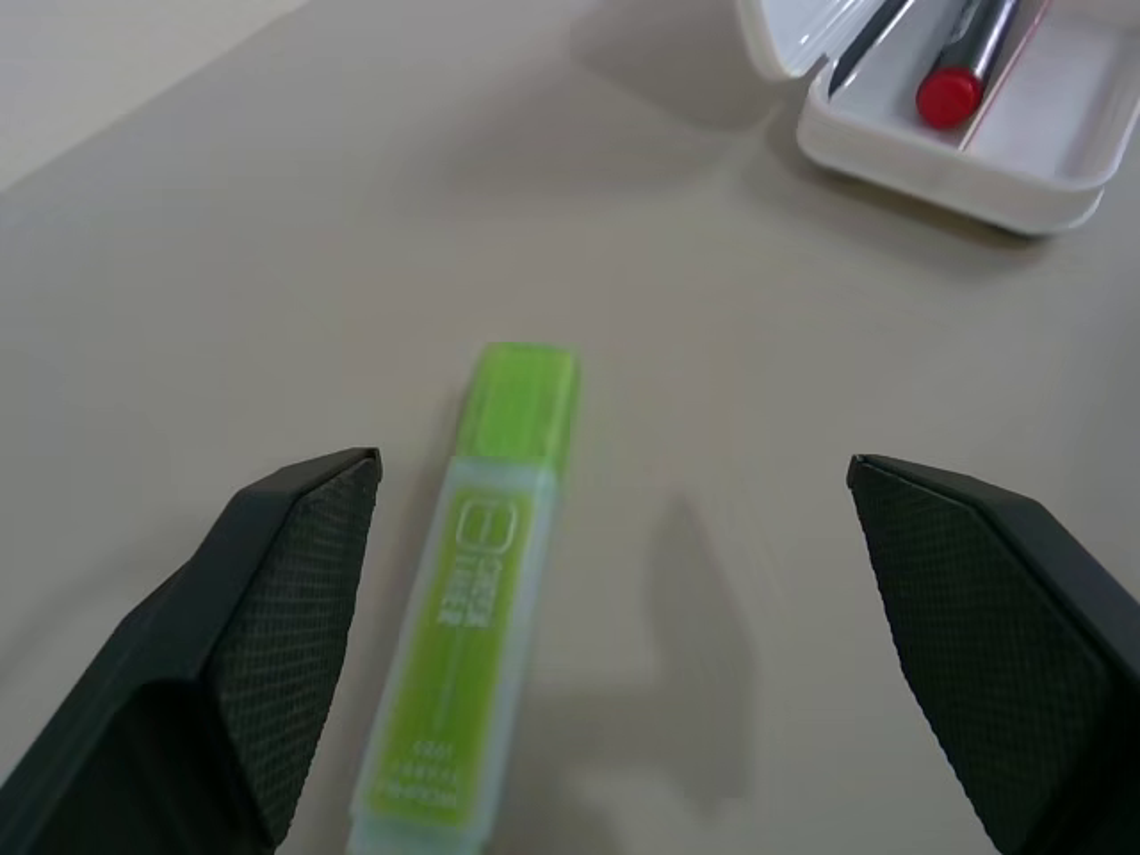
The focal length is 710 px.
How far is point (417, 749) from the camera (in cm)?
12.8
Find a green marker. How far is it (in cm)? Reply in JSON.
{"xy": [430, 788], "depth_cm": 12.5}
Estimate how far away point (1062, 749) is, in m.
0.061
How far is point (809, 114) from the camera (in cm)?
21.2
